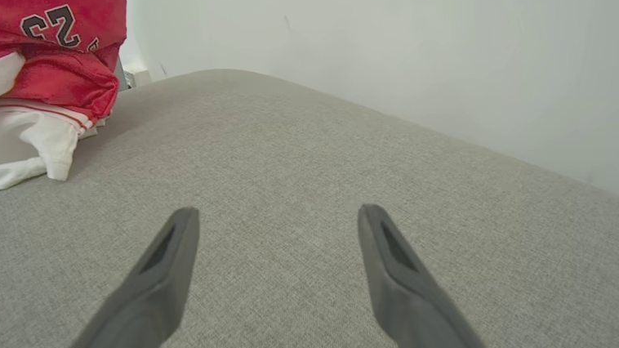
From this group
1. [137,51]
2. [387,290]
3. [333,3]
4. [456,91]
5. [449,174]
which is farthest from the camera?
[137,51]

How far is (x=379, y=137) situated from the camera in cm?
33.1

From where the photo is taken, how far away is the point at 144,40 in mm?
1019

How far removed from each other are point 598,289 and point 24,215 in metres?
0.340

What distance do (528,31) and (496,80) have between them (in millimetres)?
59

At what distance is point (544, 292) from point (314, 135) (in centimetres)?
20.2

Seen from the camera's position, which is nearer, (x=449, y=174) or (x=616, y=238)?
(x=616, y=238)

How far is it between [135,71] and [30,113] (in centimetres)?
83.6

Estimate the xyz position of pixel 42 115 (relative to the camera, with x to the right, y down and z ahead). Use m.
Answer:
(-0.196, -0.043, 0.287)

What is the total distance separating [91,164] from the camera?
0.305 metres

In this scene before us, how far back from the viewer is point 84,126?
308mm

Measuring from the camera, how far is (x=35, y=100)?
298 millimetres

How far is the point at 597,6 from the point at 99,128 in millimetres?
476

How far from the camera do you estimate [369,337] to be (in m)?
0.167

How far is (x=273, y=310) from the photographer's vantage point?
0.595ft

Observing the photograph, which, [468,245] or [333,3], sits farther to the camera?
[333,3]

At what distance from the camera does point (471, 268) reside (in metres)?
0.200

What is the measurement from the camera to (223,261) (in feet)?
0.686

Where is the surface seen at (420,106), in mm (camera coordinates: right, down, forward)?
(149, -90, 550)

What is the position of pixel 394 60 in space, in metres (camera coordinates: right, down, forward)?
(0.113, -0.153, 0.555)

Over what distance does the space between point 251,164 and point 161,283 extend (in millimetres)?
214

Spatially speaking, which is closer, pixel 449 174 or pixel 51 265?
pixel 51 265

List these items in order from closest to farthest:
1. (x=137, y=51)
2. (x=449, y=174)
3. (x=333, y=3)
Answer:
1. (x=449, y=174)
2. (x=333, y=3)
3. (x=137, y=51)
